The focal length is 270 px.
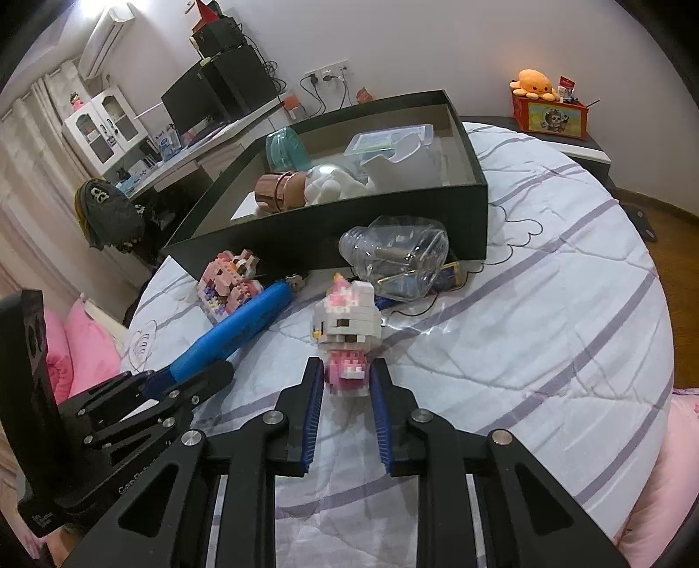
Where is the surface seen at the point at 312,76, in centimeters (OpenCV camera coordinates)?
(-16.6, -114.1, 101.9)

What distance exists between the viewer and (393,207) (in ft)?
0.457

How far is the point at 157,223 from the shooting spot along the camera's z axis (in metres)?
1.459

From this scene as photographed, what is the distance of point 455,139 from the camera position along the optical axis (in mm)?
232

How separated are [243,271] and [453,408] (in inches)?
6.45

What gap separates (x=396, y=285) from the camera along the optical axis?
141mm

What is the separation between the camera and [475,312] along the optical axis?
137 millimetres

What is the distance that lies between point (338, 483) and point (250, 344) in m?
0.113

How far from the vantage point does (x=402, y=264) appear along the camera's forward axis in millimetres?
134

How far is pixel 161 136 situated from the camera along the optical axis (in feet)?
5.037

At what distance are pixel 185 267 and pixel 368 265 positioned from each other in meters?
0.204

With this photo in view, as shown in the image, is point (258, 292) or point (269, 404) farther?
point (258, 292)

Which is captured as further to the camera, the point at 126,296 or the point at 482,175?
the point at 126,296

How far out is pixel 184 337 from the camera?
0.213 metres

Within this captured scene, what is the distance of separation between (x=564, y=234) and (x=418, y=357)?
0.451 feet

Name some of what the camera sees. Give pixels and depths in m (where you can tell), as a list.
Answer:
- clear glass bottle (397, 258)
- black box (348, 223): 0.156 m

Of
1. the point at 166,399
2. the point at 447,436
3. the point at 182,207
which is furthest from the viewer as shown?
the point at 182,207

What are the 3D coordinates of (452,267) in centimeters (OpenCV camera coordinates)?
(6.0, -1.8, 14.2)
